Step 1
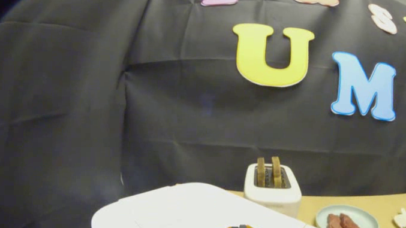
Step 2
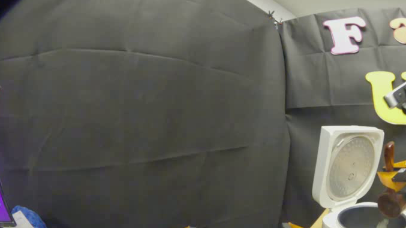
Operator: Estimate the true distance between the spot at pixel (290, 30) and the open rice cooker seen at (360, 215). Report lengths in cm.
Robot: 149.9 cm
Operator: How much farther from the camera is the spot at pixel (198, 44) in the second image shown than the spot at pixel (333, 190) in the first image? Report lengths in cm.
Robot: 21.3 cm
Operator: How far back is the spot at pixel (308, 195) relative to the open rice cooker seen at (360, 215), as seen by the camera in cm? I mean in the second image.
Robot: 56.6 cm
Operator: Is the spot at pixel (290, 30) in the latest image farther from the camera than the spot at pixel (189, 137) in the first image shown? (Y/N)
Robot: Y
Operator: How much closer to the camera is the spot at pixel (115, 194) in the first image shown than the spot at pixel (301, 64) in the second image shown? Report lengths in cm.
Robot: 30.2 cm
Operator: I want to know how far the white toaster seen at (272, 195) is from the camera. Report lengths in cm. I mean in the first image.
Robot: 37.3 cm
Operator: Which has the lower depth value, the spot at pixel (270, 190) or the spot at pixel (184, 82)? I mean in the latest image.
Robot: the spot at pixel (184, 82)
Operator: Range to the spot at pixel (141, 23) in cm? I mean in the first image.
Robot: 98.3 cm
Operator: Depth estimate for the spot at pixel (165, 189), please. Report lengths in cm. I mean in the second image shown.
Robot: 65.1 cm
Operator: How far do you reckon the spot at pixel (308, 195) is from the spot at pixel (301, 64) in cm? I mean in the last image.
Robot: 100.6 cm
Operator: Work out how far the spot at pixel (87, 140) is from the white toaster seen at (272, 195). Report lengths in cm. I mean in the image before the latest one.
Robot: 79.2 cm
